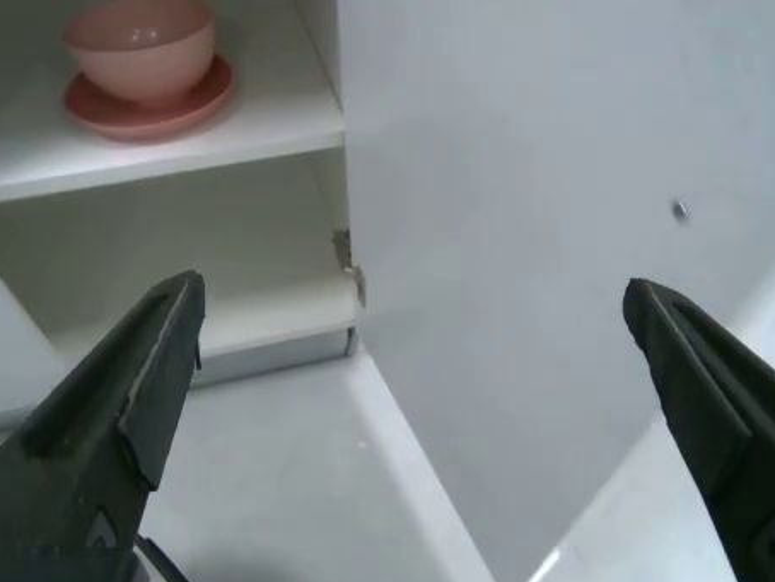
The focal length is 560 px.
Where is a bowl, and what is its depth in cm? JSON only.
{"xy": [118, 31], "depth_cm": 56.4}
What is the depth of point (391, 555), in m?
0.680
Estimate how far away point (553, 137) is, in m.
0.275
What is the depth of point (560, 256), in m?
0.300
